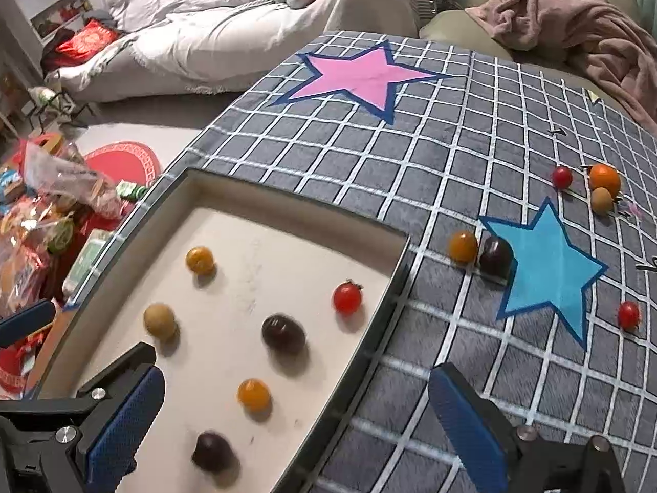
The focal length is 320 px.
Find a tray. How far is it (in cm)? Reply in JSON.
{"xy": [284, 249], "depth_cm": 24.0}
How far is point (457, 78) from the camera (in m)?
0.315
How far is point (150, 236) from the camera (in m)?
0.263
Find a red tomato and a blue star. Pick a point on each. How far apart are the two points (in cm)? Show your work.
Red tomato: at (347, 298), depth ≈ 19.8 cm
Blue star: at (554, 275), depth ≈ 18.3 cm
Offset across the image ≈ 16.8 cm
Depth offset = 19.8 − 18.3 = 1.5 cm
Straight-line distance = √(offset across the image² + depth offset²) = √(16.8² + 1.5²) = 16.9 cm
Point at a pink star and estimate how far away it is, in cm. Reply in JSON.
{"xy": [369, 76], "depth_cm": 34.7}
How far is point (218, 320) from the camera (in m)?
0.224
